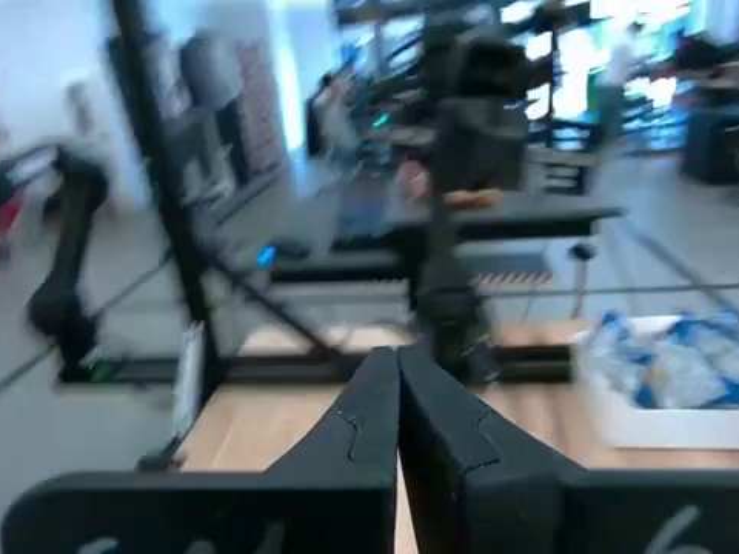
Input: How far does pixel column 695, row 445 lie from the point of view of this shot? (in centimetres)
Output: The depth is 56 cm.
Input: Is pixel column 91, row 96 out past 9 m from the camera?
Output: no
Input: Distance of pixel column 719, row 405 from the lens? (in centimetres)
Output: Close to 54 cm.
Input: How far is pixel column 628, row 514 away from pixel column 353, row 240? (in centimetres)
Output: It comes to 105 cm.
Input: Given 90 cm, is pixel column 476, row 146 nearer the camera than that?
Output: yes
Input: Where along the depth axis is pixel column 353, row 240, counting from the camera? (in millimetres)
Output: Roughly 1083 mm from the viewpoint.
